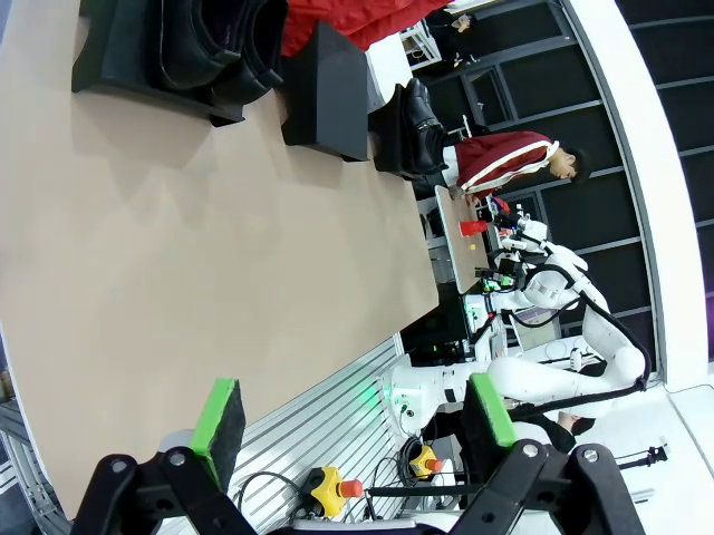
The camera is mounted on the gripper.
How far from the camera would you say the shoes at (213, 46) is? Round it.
around 32 cm

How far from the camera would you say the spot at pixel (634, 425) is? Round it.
around 277 cm

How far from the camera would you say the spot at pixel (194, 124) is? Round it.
around 48 cm

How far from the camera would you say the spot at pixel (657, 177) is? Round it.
around 320 cm

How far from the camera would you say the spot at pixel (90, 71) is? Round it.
around 30 cm

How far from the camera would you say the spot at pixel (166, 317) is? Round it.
around 40 cm

